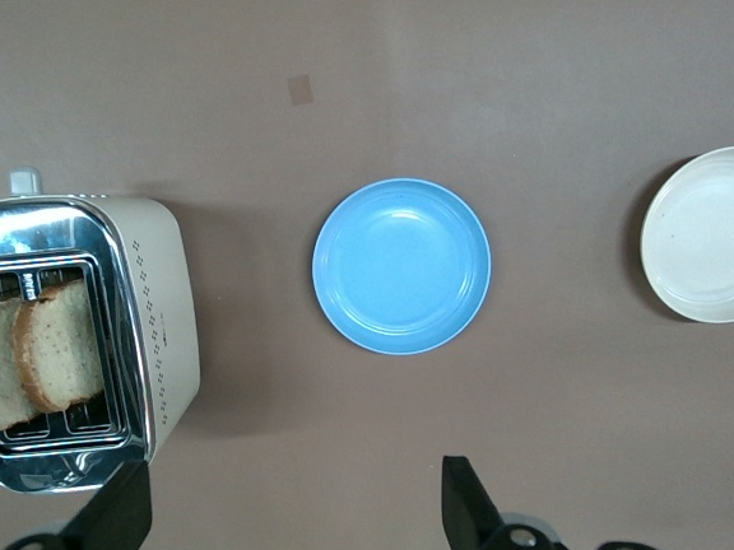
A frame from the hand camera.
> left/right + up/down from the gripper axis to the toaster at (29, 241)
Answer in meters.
left: 0.223 / up: 0.074
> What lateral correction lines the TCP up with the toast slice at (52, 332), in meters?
left: 0.205
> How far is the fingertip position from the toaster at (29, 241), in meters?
0.324
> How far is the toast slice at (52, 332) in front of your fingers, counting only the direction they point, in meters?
0.217
